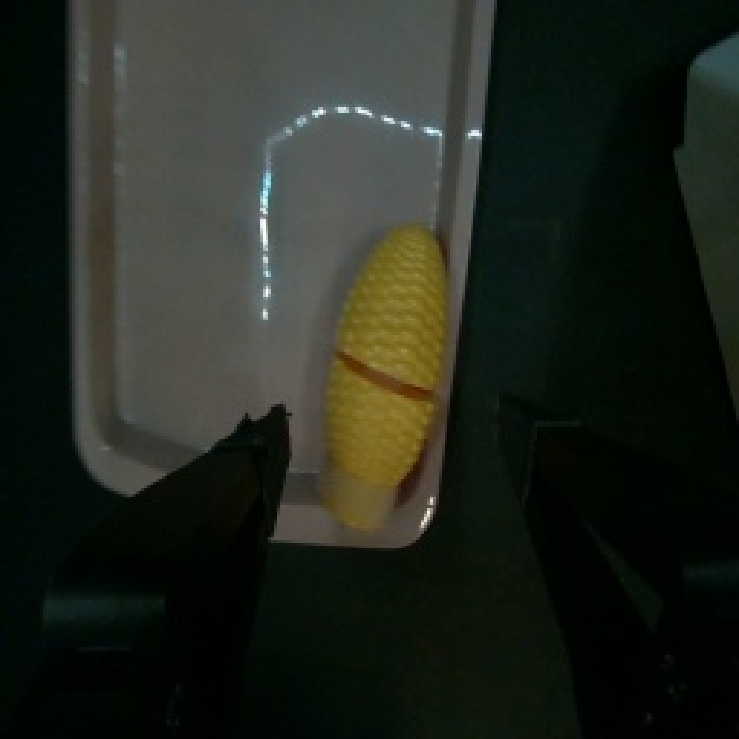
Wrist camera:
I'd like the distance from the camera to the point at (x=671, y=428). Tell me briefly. It's roughly 16.4 cm from the lens.
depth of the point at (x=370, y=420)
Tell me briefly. It's roughly 14.4 cm from the lens.
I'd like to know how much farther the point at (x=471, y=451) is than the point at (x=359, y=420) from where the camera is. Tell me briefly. About 3.2 cm further away.
